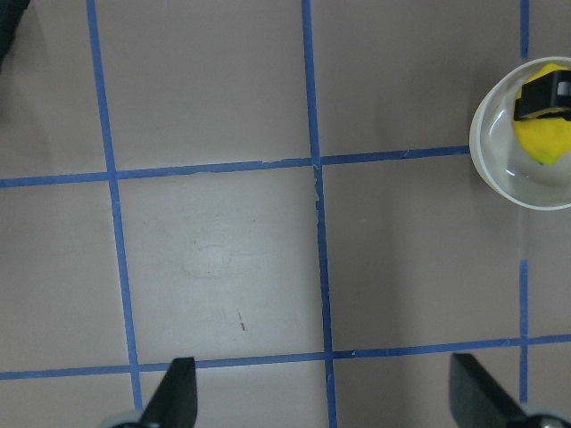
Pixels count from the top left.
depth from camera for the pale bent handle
no pale bent handle in view
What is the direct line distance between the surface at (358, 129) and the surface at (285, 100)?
8.9 centimeters
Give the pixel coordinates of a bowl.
(500, 174)
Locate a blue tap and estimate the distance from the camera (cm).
no blue tap in view
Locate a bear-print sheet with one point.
not visible
